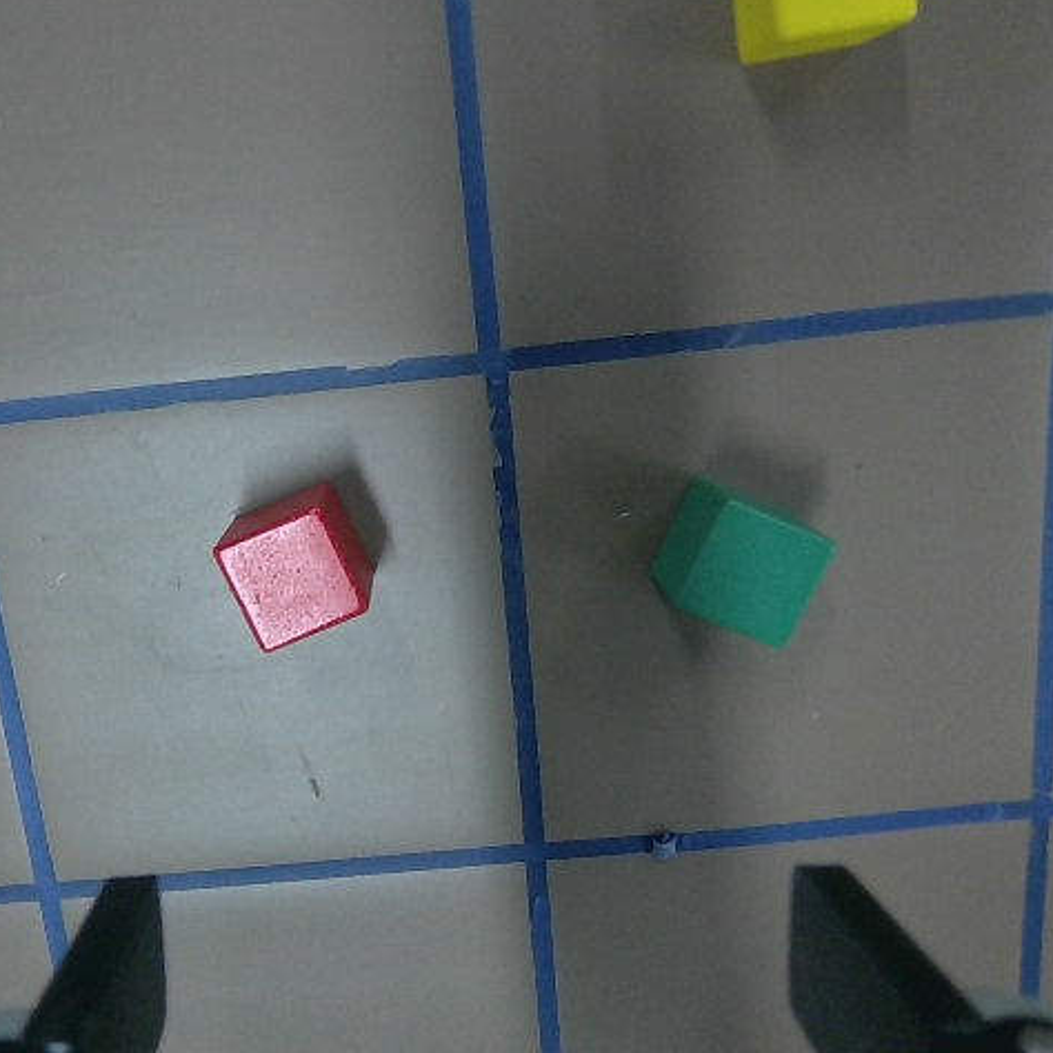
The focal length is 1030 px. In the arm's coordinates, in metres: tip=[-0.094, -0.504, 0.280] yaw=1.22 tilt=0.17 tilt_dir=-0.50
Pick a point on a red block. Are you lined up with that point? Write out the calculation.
Red block: pixel (296, 563)
Where the gripper would land: (432, 470)
Offset right in the image ≈ -0.057 m
Offset up in the image ≈ -0.028 m
Image right, in the arm's axes = (cos(yaw), sin(yaw)) = (cos(1.22), sin(1.22)) = (0.344, 0.939)
Image up, in the arm's axes = (-sin(yaw), cos(yaw)) = (-0.939, 0.344)
Move = offset right · image right + offset up · image up = -0.057 · (0.344, 0.939) + (-0.028) · (-0.939, 0.344) = (0.007, -0.063) m
Target = tip + move = (-0.094, -0.504) + (0.007, -0.063) = (-0.087, -0.567) m
Length of the move = √(0.007² + (-0.063)²) = 0.063 m
Lined up (within 0.02 m)? 0.063 ≥ 0.02, so no
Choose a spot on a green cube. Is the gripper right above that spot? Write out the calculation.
Green cube: pixel (740, 565)
Where the gripper would land: (432, 470)
Offset right in the image ≈ 0.124 m
Offset up in the image ≈ -0.030 m
Image right, in the arm's axes = (cos(yaw), sin(yaw)) = (cos(1.22), sin(1.22)) = (0.344, 0.939)
Image up, in the arm's axes = (-sin(yaw), cos(yaw)) = (-0.939, 0.344)
Move = offset right · image right + offset up · image up = 0.124 · (0.344, 0.939) + (-0.030) · (-0.939, 0.344) = (0.071, 0.106) m
Target = tip + move = (-0.094, -0.504) + (0.071, 0.106) = (-0.023, -0.398) m
Length of the move = √(0.071² + 0.106²) = 0.128 m
Lined up (within 0.02 m)? 0.128 ≥ 0.02, so no
